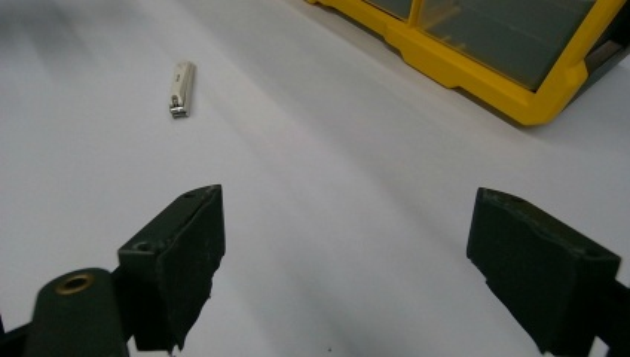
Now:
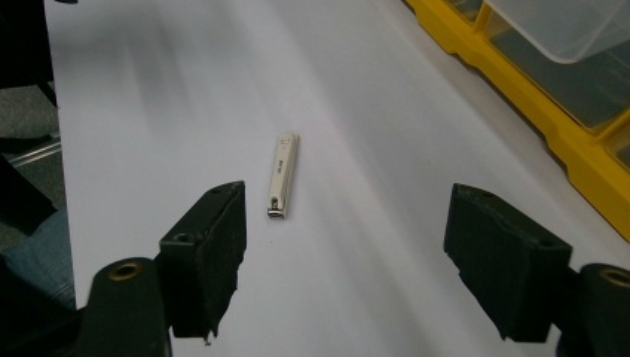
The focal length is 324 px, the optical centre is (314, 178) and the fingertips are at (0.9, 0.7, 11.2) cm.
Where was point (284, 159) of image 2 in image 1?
[182, 74]
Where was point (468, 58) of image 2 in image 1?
[326, 2]
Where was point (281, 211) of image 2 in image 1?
[182, 107]
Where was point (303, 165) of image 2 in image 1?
[201, 82]
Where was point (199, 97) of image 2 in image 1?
[101, 52]
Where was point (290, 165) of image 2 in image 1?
[188, 79]
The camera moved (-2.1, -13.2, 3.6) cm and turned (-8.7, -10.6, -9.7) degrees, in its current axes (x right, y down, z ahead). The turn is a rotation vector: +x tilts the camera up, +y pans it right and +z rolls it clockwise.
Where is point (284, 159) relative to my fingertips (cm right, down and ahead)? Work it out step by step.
In image 1: (182, 74)
Lens distortion: small
Without the rotation = (182, 74) rotated by (8.7, 10.6, 9.7) degrees = (265, 7)
Parallax in y = 7 - 159 = -152 px
Pixels from centre = 7 - 178 = -171 px
Depth = (focal length * move down - pixels from centre * move ahead) / parallax = (324 * (-13.2) - (-171) * 3.6) / (-152) = (-4276.8 - (-615.6)) / (-152) = -3661.2 / (-152) = 24.1 cm
Right of the camera = (x - centre x) * depth / focal length = (284 - 314) * 24.1 / 324 = -2.2 cm
Down from the camera = (y - centre y) * depth / focal length = (159 - 178) * 24.1 / 324 = -1.4 cm
Offset = (right, down, depth) - fingertips = (-2.2, -1.4, 24.1) - (0.9, 0.7, 11.2) = (-3.1, -2.1, 12.9) cm
Is that point where the fingertips would close? no
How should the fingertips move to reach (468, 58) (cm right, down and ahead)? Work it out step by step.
In image 1: (326, 2)
Lens distortion: small
Without the rotation = (326, 2) rotated by (8.7, 10.6, 9.7) degrees = (430, -65)
Parallax in y = -65 - 58 = -123 px
Pixels from centre = -65 - 178 = -243 px
Depth = (focal length * move down - pixels from centre * move ahead) / parallax = (324 * (-13.2) - (-243) * 3.6) / (-123) = (-4276.8 - (-874.8)) / (-123) = -3402 / (-123) = 27.7 cm
Right of the camera: about 13.3 cm
Down from the camera: about -10.3 cm
Offset = (right, down, depth) - fingertips = (13.3, -10.3, 27.7) - (0.9, 0.7, 11.2) = (12.4, -11.0, 16.5) cm
Is that point where the fingertips would close? no
